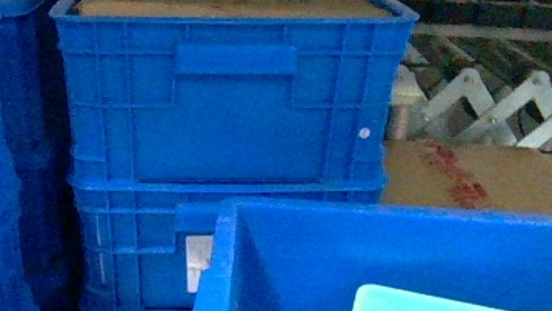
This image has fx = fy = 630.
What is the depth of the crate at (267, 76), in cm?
57.2
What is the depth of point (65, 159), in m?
0.680
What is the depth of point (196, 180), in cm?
60.9
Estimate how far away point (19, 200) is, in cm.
60.3
